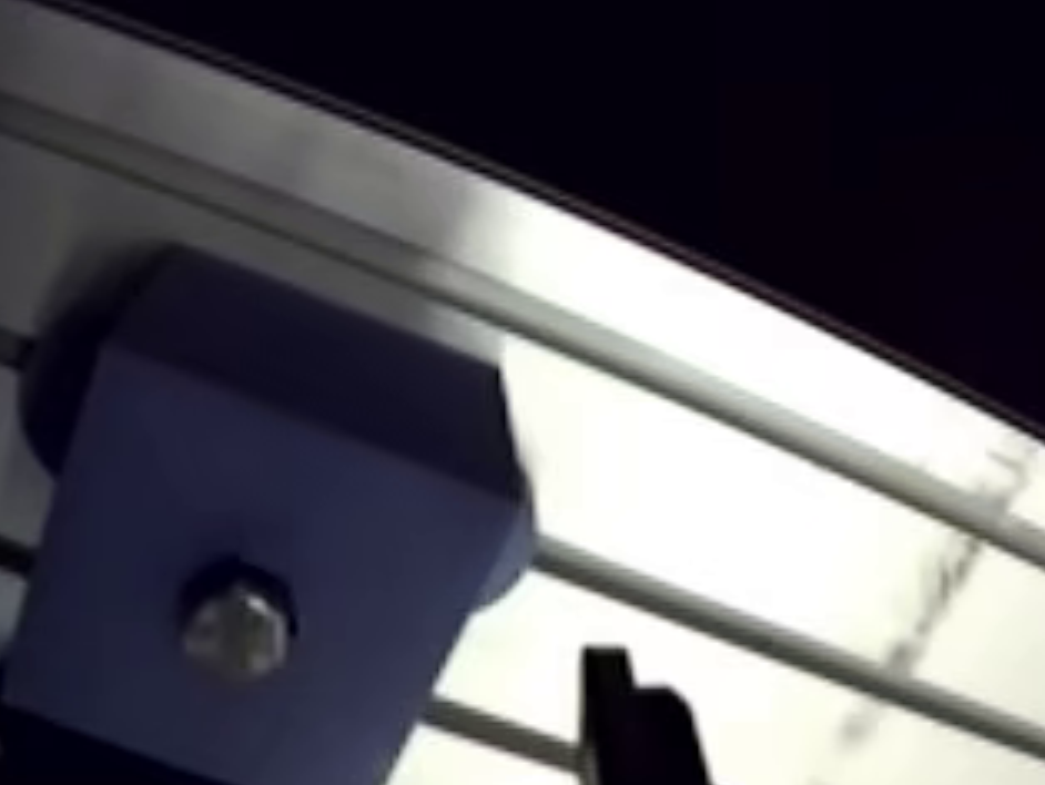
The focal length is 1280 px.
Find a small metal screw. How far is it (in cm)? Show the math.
Location: (237, 633)
Edge pixels: (190, 608), (288, 657)
Span in pixels = sqrt((288 - 190)^2 + (657 - 608)^2) = 110 px
Actual span ≈ 1.9 cm
Depth = focal length * actual span / span in pixels = 1280 * 1.9 / 110 = 22.1 cm
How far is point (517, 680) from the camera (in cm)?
30.9
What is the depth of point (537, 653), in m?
0.306
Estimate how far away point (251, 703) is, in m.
0.226
